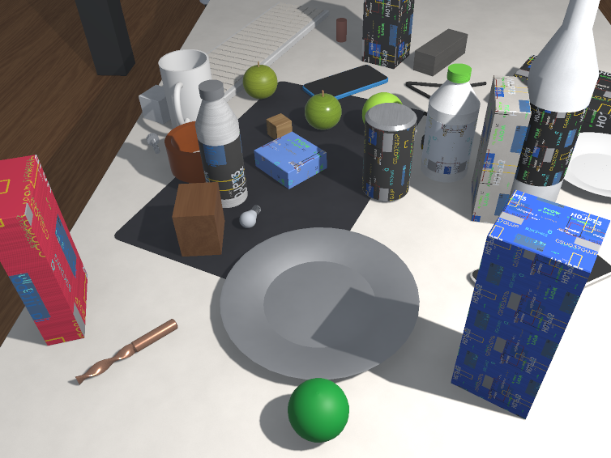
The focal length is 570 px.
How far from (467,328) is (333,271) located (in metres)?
0.211

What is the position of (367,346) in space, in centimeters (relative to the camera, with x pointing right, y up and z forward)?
(6.5, -12.3, 59.3)

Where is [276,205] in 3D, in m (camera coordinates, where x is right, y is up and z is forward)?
(-0.040, 0.033, 0.786)

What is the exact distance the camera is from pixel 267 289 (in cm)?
66.6

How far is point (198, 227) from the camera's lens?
68.5 centimetres

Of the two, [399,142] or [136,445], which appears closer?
[136,445]

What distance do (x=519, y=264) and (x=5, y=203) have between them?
449 millimetres

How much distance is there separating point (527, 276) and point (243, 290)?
331mm

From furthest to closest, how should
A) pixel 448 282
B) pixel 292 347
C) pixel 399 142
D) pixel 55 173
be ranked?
pixel 55 173 → pixel 399 142 → pixel 448 282 → pixel 292 347

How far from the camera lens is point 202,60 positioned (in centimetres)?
90.7

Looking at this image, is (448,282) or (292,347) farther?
(448,282)

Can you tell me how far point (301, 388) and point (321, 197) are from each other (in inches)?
13.36

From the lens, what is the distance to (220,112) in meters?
0.698

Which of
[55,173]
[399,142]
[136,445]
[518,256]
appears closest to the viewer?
[518,256]

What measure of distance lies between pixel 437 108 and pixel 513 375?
14.86 inches

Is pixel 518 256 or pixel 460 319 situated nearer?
pixel 518 256

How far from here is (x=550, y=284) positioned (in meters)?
0.427

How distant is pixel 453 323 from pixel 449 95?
301mm

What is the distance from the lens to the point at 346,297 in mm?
653

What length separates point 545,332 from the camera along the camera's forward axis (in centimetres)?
45.8

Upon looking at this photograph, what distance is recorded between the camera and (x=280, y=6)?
128.2 centimetres

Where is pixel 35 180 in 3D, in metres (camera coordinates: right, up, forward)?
(-0.264, 0.048, 0.557)

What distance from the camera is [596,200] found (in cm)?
77.2
